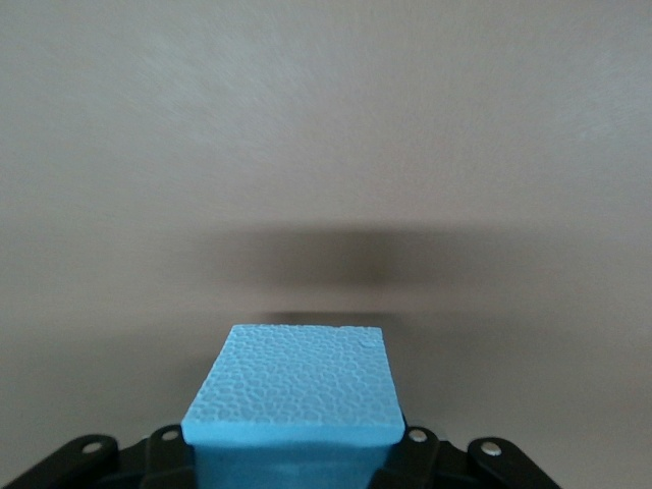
> How far away does the spot at (265, 40) sit from the point where this was shot, in centimetres?
The spot at (265, 40) is at a depth of 17.0 cm.
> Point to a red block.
I don't see a red block.
> Give a pixel on a blue block, and its distance along the optical axis in centimetres.
(296, 392), 12.1 cm
> Guess how far the spot at (87, 250) is from the lens. (Unit: centimetres)
Looking through the camera, the spot at (87, 250) is about 18.7 cm away.
